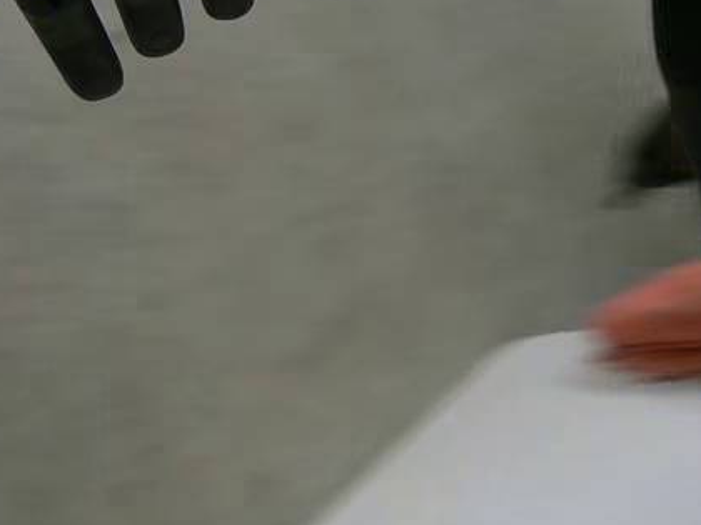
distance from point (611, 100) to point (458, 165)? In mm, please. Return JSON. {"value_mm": 519}
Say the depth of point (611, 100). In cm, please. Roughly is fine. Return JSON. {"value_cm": 130}
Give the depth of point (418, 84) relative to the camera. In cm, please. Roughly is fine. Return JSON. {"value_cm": 96}
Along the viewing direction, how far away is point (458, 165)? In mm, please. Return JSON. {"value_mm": 978}
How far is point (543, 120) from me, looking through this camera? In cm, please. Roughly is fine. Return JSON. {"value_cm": 114}
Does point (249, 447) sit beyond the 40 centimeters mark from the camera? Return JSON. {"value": true}
